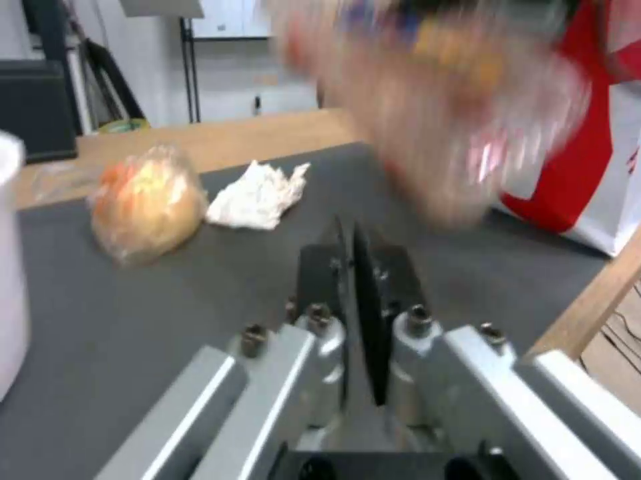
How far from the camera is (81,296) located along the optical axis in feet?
0.796

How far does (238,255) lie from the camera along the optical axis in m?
0.296

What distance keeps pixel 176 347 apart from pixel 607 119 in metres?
0.388

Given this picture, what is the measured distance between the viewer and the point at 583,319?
258 mm

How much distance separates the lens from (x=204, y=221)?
1.109 feet

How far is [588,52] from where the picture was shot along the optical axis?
0.283 metres

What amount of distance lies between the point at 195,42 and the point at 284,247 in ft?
8.955

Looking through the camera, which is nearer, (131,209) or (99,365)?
(99,365)

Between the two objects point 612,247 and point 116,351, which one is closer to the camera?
point 116,351

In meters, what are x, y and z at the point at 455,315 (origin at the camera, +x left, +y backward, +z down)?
(-0.105, -0.251, 0.043)

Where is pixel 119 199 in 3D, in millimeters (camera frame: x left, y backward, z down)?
(169, -271, -27)

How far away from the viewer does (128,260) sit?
0.269 m

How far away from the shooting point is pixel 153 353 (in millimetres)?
207

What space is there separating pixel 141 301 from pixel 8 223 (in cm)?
8.8

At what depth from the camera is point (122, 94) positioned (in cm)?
198.5

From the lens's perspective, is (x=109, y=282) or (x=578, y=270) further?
(x=578, y=270)

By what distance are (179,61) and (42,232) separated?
2616mm
